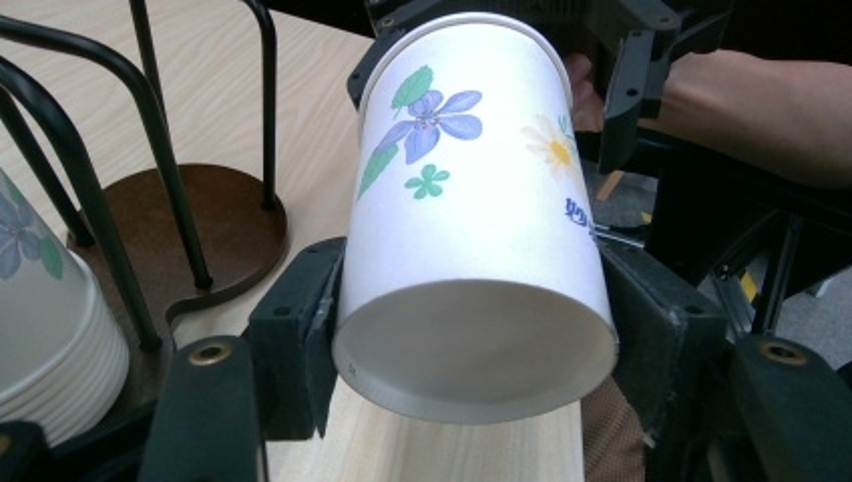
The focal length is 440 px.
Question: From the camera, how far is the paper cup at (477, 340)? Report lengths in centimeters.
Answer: About 7.1 centimeters

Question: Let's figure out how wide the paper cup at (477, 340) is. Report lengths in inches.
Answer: About 1.7 inches

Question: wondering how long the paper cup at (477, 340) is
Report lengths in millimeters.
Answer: About 89 millimeters

